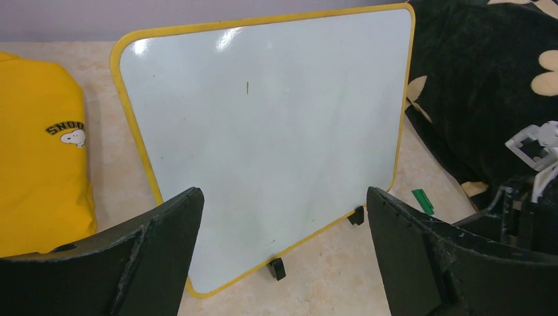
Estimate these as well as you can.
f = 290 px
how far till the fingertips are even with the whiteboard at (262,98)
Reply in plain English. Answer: Still 13.9cm.
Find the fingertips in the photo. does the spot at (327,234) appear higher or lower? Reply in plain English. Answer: The spot at (327,234) is lower in the photo.
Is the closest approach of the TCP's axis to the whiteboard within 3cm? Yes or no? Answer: no
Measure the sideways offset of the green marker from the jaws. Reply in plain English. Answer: Something like 25.5cm to the right.
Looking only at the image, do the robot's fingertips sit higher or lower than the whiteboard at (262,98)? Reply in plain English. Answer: In the image, the robot's fingertips appear lower than the whiteboard at (262,98).
